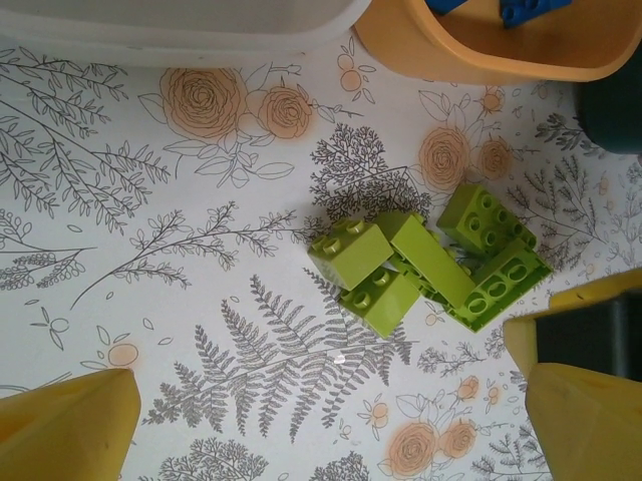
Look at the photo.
Using the gripper's own axes, the move from the fingertips to the orange container @ [580, 42] is 147 mm right, 78 mm up and 185 mm forward.
In camera coordinates, the lime green brick @ [382, 300] has a depth of 202 mm.
The side of the gripper that the lime green brick @ [382, 300] is on is the right.
